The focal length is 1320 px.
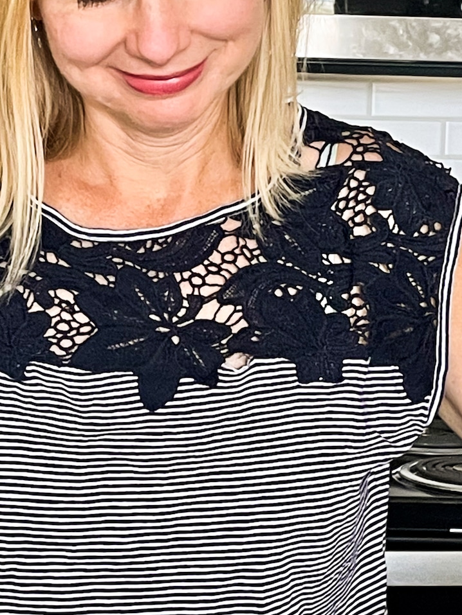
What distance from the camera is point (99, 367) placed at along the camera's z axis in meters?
1.13

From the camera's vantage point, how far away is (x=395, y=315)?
1165 millimetres

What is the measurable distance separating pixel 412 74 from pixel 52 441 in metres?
1.13

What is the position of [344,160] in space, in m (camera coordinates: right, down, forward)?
(0.11, -0.14, 1.23)

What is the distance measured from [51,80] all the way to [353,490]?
1.57ft

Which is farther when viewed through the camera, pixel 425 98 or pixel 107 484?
pixel 425 98

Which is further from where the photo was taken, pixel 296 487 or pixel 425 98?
pixel 425 98

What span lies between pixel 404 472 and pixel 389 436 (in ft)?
2.63

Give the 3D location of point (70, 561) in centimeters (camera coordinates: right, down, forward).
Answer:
(-13, 21, 110)

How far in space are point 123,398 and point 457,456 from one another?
1065mm

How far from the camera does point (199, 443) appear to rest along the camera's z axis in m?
1.11

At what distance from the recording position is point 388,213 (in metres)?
1.20

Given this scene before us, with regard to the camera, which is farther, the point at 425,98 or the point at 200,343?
the point at 425,98

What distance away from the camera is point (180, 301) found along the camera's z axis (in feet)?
3.80

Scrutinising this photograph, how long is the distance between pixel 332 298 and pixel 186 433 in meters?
0.18

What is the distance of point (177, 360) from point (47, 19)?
310mm

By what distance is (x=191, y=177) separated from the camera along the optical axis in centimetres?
123

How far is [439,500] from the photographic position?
1.78 meters

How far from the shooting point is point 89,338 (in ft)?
3.72

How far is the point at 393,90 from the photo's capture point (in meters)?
2.39

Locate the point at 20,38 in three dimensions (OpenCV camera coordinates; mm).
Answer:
(-184, -236, 1149)
